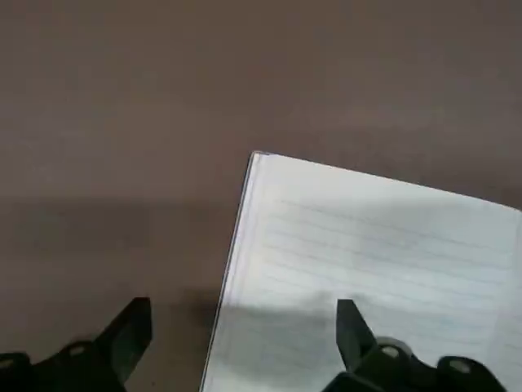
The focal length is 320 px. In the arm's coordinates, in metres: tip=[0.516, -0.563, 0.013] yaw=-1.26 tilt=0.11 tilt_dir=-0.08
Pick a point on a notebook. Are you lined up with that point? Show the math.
Notebook: pixel (425, 257)
Spot straight below the gripper: (246, 294)
Error right in the image ≈ 0.092 m
Error up in the image ≈ 0.020 m
Image right, in the arm's axes = (cos(yaw), sin(yaw)) = (cos(-1.26), sin(-1.26)) = (0.306, -0.952)
Image up, in the arm's axes = (-sin(yaw), cos(yaw)) = (0.952, 0.306)
Move = error right · image right + error up · image up = 0.092 · (0.306, -0.952) + 0.020 · (0.952, 0.306) = (0.047, -0.081) m
Goal = tip + move = (0.516, -0.563) + (0.047, -0.081) = (0.563, -0.644) m
Length of the move = √(0.047² + (-0.081)²) = 0.094 m
Lined up (within 0.02 m)? 0.094 ≥ 0.02, so no
